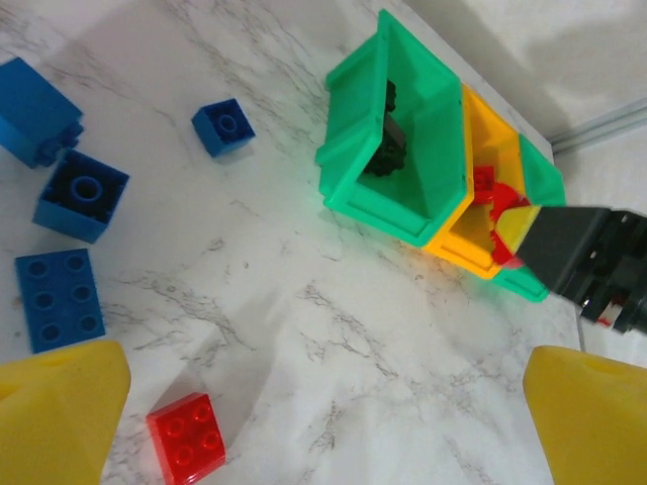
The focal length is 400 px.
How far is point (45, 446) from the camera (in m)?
0.068
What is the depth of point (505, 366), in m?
0.482
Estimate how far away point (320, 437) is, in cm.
29.4
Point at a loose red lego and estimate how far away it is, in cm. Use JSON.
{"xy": [188, 437], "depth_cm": 21.7}
